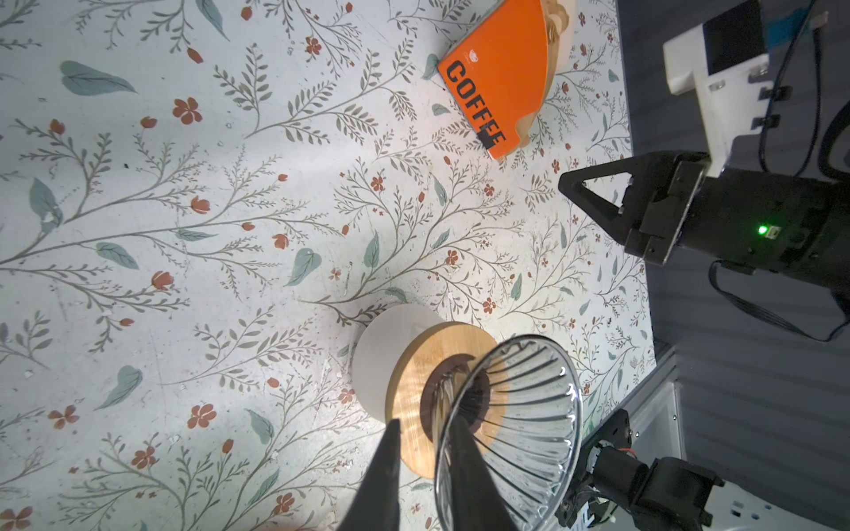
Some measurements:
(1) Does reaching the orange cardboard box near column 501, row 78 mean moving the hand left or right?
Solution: The answer is right.
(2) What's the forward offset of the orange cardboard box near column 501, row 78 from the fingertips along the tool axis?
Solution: Around 0.254m to go.
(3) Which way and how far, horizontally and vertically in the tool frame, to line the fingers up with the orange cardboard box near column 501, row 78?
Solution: Shift 0.074m right and 0.109m up.
